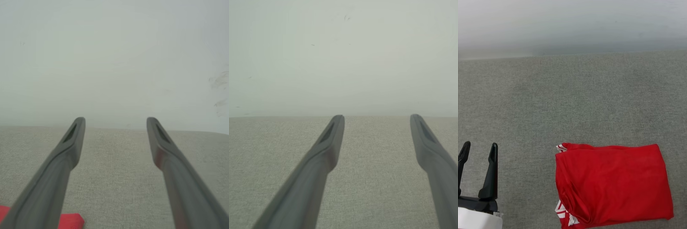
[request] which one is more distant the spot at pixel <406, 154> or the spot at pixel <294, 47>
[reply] The spot at pixel <294, 47>
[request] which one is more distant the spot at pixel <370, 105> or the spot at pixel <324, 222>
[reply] The spot at pixel <370, 105>
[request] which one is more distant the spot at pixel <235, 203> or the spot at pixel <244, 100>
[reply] The spot at pixel <244, 100>
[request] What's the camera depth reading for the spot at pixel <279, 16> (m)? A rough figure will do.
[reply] 0.54 m
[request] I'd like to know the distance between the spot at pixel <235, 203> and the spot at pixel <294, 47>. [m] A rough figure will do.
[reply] 0.47 m
